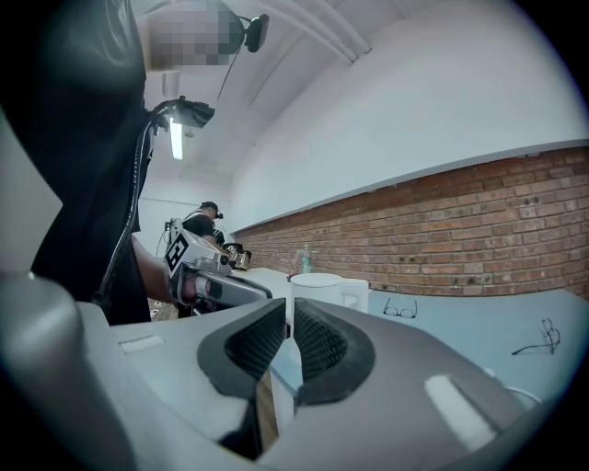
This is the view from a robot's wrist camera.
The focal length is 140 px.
depth check: the point at <274, 272> vs the point at <213, 186>, which is farther
the point at <213, 186>
How far into the scene is the point at <313, 120>, counting from the camera?
approx. 1.25 metres
Depth estimate for the point at <379, 263>, please.
approx. 0.81 metres
What distance is the point at <259, 180> from the camera at?
approx. 2.15 metres
How far back from the lens is the point at <339, 209>?
approx. 1.11 metres
In this picture, how far from the camera is the point at <213, 174>?
approx. 3.33 metres
Taking depth into account, what's the distance between the point at <339, 209> and the point at <259, 180>?
approx. 1.53 metres
